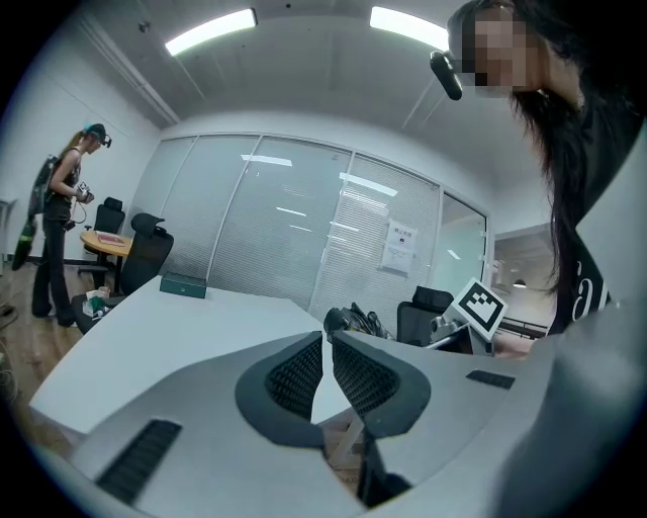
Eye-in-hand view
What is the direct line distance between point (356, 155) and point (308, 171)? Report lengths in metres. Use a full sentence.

The direct distance between point (356, 155) and point (308, 171) works out to 0.55 m.

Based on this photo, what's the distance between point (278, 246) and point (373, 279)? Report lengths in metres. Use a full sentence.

Measured in 3D, the distance from point (278, 246) to point (373, 279) is 0.92 m.

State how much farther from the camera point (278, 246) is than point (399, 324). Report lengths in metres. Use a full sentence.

The extra depth of point (278, 246) over point (399, 324) is 0.34 m.

